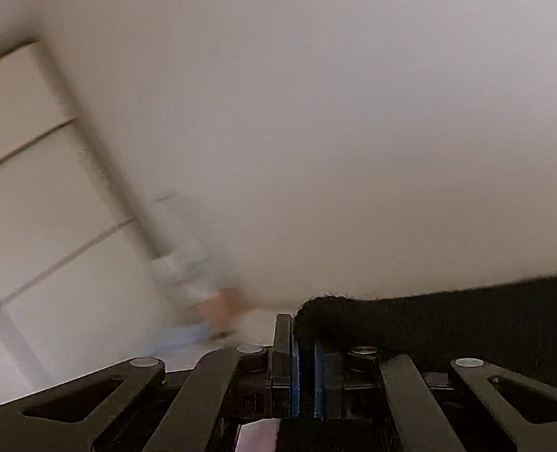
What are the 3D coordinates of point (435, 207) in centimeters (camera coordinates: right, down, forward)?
(25.3, -3.0, 75.6)

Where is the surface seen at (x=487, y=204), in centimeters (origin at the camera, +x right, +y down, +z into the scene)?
(31.0, -3.2, 67.4)

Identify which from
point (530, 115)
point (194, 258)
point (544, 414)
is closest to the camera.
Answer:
point (544, 414)

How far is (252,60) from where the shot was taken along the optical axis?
90.7cm

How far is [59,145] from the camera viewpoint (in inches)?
80.79

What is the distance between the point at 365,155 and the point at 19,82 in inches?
77.66

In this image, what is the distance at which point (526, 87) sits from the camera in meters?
0.54

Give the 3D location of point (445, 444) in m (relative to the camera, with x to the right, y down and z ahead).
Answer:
(0.024, 0.032, 0.062)

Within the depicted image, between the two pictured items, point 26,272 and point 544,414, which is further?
point 26,272

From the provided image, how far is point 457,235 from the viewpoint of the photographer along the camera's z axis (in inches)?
29.55

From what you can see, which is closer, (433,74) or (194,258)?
(433,74)

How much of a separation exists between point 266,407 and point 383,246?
2.730 ft

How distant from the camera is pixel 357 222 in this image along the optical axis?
0.93 meters

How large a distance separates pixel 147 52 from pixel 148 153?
0.43m

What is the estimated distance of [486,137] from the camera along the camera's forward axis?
621mm

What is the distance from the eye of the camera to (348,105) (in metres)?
0.79

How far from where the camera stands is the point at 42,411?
0.236 ft

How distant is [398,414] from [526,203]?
64.2cm

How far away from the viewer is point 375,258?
939 millimetres

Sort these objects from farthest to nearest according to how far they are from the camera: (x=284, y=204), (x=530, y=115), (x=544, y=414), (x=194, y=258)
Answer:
1. (x=194, y=258)
2. (x=284, y=204)
3. (x=530, y=115)
4. (x=544, y=414)

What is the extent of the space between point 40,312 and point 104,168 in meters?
0.70

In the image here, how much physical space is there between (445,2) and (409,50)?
9.6 centimetres

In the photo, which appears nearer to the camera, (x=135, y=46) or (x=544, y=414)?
(x=544, y=414)
